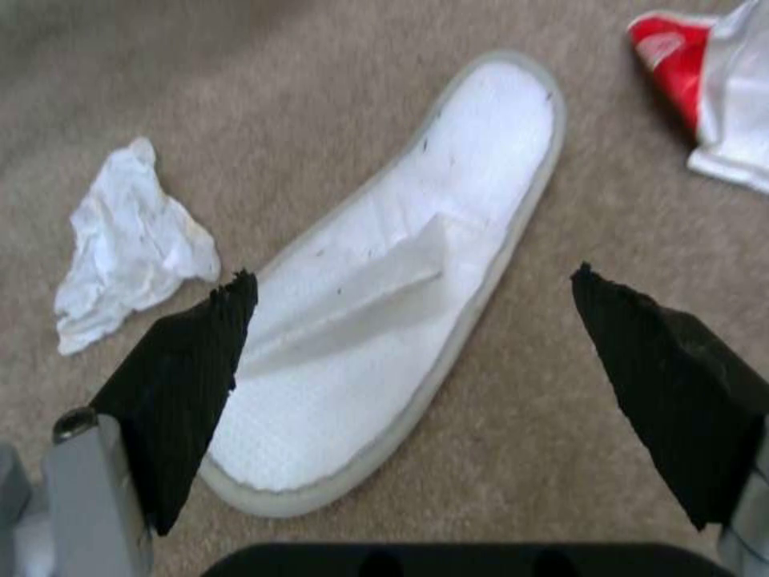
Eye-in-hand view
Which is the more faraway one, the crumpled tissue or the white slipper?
the crumpled tissue
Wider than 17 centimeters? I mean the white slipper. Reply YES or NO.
NO
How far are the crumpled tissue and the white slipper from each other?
17.4 centimeters
